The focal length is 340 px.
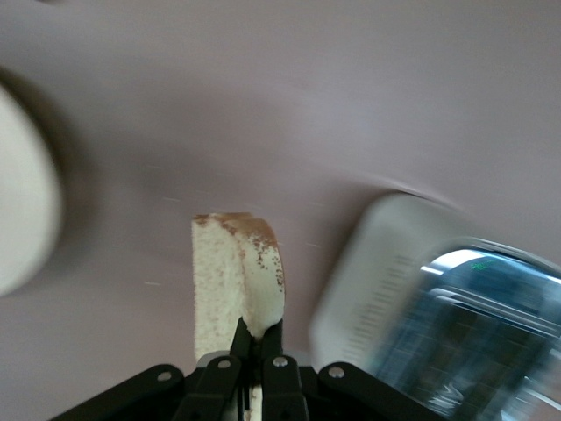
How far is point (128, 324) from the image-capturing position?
464mm

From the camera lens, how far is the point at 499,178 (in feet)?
1.38

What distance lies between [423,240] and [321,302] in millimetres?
214

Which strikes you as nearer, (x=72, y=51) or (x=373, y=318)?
(x=373, y=318)

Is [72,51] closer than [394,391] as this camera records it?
No

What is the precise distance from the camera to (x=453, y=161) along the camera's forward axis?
41.4 centimetres

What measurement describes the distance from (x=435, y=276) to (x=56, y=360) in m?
0.51

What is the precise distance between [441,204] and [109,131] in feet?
1.36

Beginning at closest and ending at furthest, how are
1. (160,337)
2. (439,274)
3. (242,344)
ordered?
(242,344), (439,274), (160,337)

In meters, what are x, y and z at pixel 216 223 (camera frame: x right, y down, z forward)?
(-0.034, 0.006, 0.174)

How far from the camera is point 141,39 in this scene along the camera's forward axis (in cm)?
36.5

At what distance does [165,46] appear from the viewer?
1.207ft

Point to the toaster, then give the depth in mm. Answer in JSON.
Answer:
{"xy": [438, 298], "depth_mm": 262}

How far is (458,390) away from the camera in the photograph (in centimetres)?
29.4

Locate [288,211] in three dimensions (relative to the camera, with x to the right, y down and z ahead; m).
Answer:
(0.008, 0.000, 0.426)

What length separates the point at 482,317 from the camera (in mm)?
270

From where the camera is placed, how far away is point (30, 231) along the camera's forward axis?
40.0 centimetres

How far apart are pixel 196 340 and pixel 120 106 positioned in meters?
0.29
